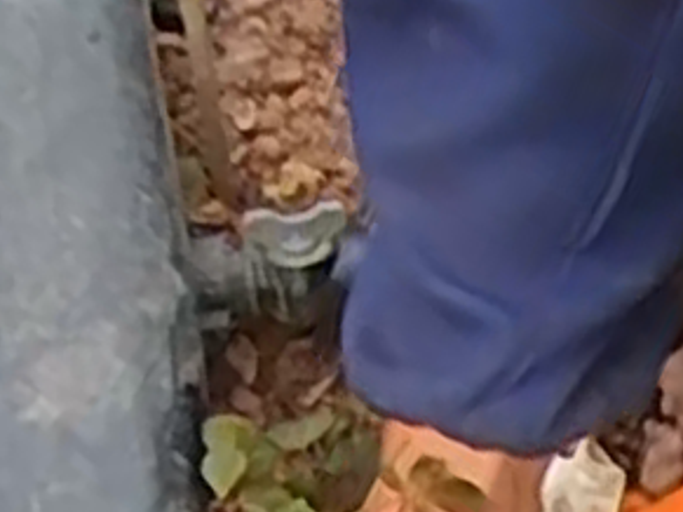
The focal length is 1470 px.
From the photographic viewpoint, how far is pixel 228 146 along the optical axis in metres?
0.726

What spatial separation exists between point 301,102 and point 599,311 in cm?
34.3

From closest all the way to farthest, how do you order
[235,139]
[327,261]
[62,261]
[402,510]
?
[402,510] → [62,261] → [327,261] → [235,139]

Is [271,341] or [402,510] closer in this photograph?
[402,510]

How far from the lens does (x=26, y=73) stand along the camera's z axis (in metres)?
0.598

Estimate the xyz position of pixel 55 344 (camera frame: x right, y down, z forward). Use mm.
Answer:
(-98, 31, 514)

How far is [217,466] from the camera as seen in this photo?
0.499m

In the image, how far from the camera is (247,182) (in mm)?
717

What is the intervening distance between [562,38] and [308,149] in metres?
0.311

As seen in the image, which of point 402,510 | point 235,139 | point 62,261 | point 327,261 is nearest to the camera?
point 402,510

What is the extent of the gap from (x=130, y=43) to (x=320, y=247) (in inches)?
4.65

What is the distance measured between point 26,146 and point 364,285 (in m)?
0.157

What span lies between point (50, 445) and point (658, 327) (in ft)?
0.662

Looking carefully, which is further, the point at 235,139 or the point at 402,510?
the point at 235,139

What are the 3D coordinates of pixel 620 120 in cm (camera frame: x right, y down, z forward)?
(8.3, -4.0, 43.4)

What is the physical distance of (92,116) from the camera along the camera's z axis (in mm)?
587

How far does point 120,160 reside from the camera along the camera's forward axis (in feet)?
1.880

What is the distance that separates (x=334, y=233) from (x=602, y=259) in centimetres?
18.9

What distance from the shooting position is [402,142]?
1.487 ft

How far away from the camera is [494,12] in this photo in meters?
0.429

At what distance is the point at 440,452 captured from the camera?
0.467 m

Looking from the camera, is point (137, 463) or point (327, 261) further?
point (327, 261)

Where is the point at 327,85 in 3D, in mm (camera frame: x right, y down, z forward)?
(-7, -87, 763)
